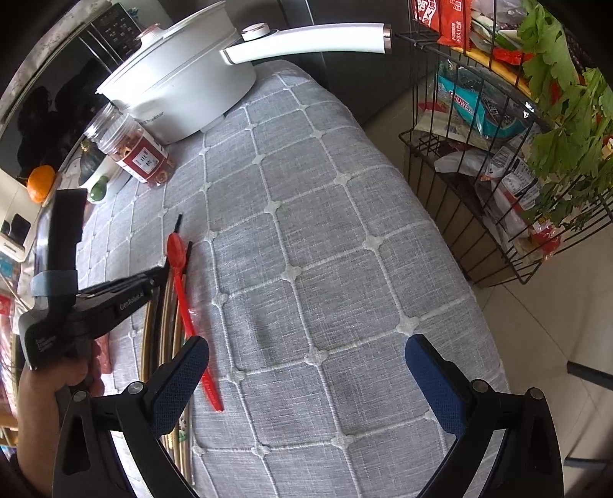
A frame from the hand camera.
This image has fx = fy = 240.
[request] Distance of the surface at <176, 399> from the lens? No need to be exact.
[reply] About 0.07 m.
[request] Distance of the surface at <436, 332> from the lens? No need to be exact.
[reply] About 0.15 m.
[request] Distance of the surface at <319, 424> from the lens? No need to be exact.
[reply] About 0.15 m.
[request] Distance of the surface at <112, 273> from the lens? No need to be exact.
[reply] About 0.26 m.
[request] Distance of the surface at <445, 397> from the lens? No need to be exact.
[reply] About 0.07 m.
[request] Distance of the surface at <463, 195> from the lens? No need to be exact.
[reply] About 0.28 m.
